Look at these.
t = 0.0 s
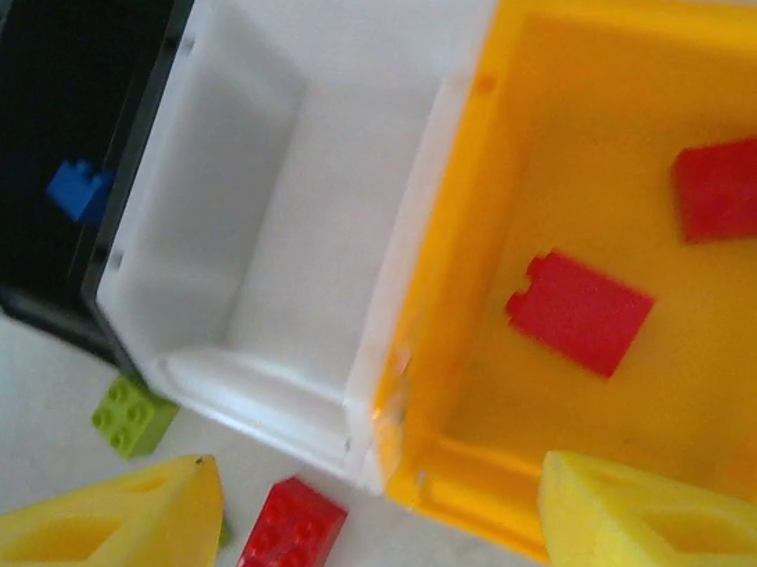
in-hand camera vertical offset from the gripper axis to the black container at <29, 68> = up by 4.7 centimetres
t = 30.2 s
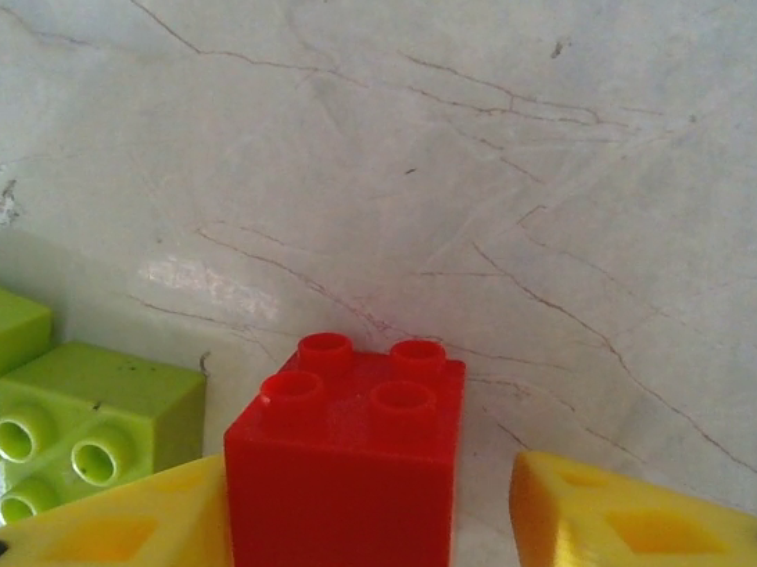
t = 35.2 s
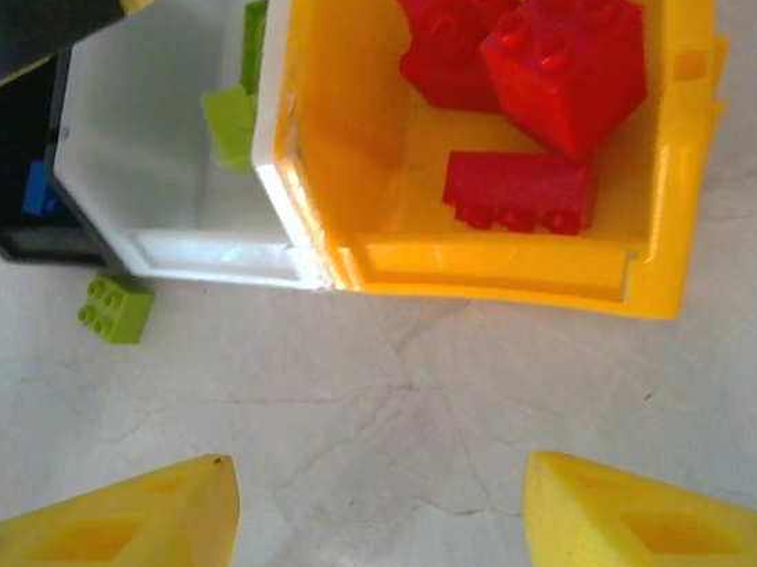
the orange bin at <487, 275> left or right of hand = right
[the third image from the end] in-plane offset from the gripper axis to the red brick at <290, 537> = left by 3.6 centimetres; down by 13.0 centimetres
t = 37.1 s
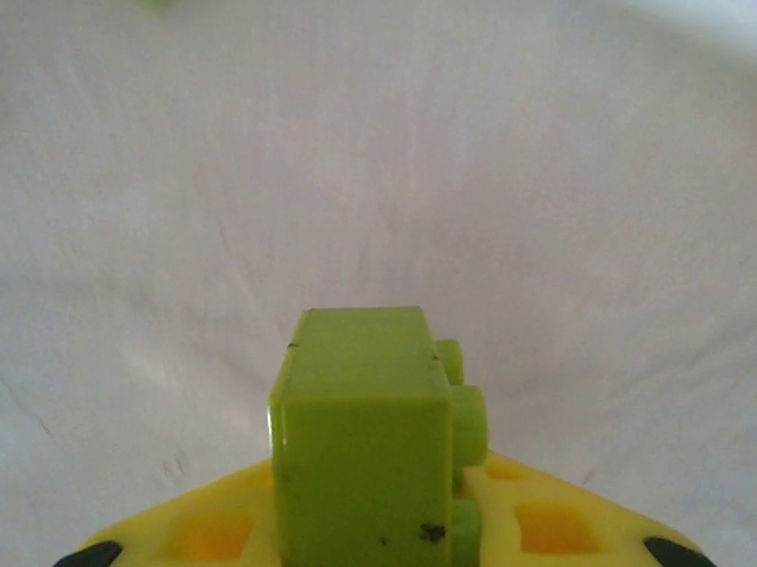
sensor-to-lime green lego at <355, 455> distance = 5.9 centimetres
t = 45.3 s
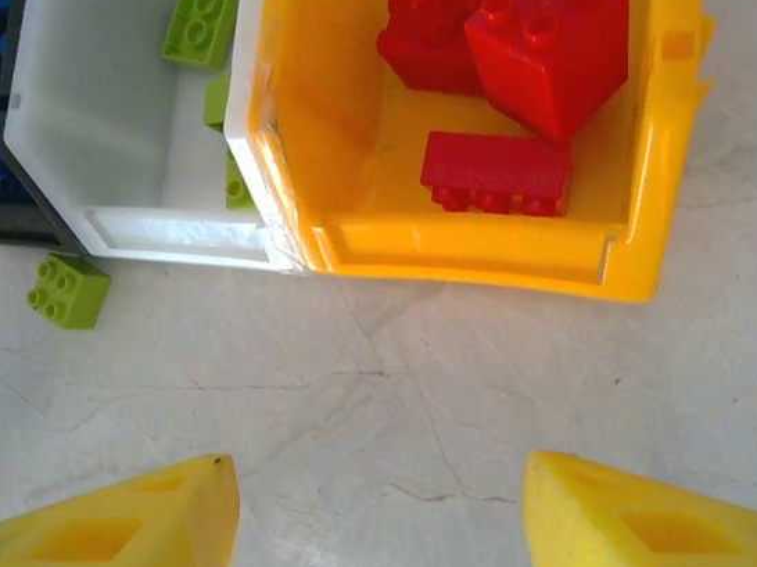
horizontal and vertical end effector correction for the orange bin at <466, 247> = right by 3.0 centimetres; up by 0.2 centimetres
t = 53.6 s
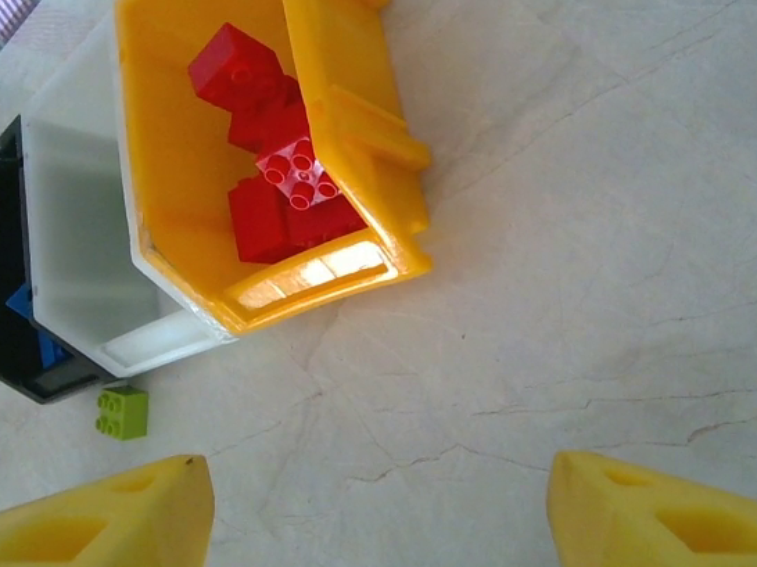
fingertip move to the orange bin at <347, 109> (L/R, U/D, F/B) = left by 1.0 centimetres; up by 3.9 centimetres; forward by 14.1 centimetres
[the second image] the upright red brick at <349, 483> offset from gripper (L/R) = left by 0.4 centimetres
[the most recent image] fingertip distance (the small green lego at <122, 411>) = 33.4 centimetres
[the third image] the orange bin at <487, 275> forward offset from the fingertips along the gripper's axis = 9.6 centimetres
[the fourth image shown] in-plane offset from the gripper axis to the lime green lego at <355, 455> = left by 0.3 centimetres; up by 2.9 centimetres
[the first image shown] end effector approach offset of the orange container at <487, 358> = 12.2 centimetres
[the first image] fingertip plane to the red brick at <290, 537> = 9.1 centimetres
